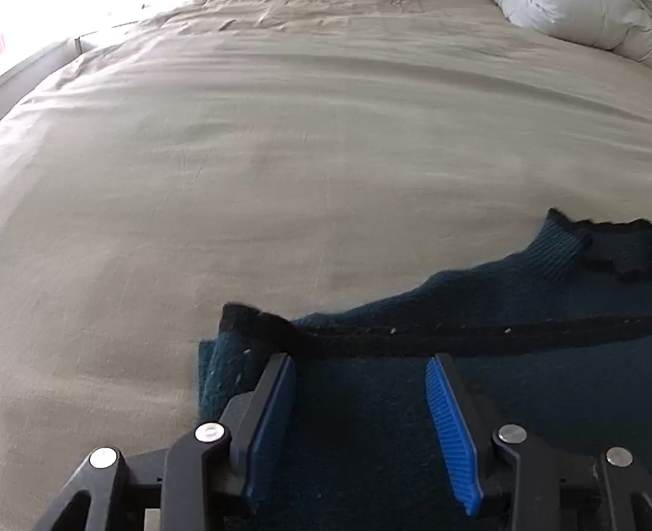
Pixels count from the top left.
How far into the scene is the dark teal sweater at x=573, y=392, counting from the camera?
13.1 centimeters

13 centimeters: is the big tan bed at x=236, y=183 farther than that from the camera?
yes

I'm wondering how far the big tan bed at x=236, y=183 is from the dark teal sweater at x=573, y=392.
22.9 centimeters

Tell me the distance between the camera and the spot at pixel x=120, y=474.
6.3 centimeters

Estimate the distance from the camera to the spot at pixel x=322, y=101.
33.7 centimeters

please estimate depth for the spot at pixel x=68, y=442
12.3 centimeters

